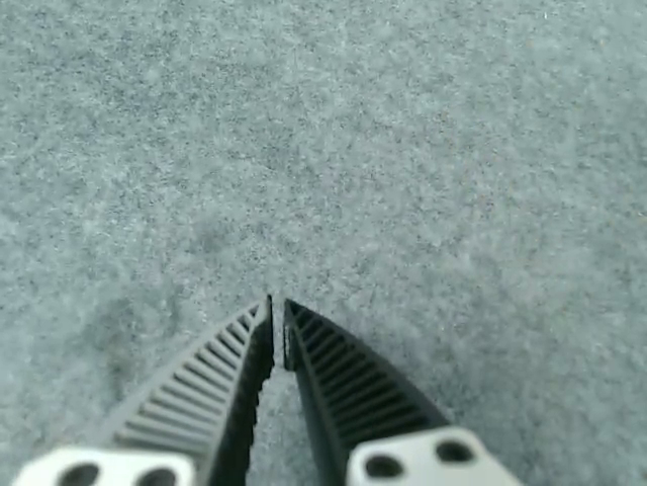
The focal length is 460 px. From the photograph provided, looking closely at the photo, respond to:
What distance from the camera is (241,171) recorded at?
18.0 centimetres

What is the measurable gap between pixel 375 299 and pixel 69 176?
12.6 centimetres

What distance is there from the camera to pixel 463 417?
15.2 cm

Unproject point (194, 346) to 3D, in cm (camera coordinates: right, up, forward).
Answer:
(-2.7, -2.4, 10.2)

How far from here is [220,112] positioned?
7.60 inches

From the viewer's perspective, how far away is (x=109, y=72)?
19.9 centimetres

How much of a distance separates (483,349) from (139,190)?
0.140 metres

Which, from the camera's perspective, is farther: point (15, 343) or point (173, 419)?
point (15, 343)

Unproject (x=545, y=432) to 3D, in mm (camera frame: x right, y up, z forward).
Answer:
(78, -65, 155)

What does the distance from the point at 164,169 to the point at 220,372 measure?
0.111 m

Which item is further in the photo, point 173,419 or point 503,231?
point 503,231

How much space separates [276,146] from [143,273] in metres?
0.071

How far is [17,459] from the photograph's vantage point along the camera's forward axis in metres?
0.143

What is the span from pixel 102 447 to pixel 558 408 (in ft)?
0.483

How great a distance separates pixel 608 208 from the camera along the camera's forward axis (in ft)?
0.637

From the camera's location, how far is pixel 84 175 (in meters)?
0.179

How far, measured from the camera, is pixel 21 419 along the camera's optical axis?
0.146 metres

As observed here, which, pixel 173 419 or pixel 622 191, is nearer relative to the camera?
pixel 173 419

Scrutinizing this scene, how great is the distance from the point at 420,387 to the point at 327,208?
71mm

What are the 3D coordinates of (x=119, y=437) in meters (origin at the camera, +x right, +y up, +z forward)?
(-0.033, -0.034, 0.078)

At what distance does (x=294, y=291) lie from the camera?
0.161 metres
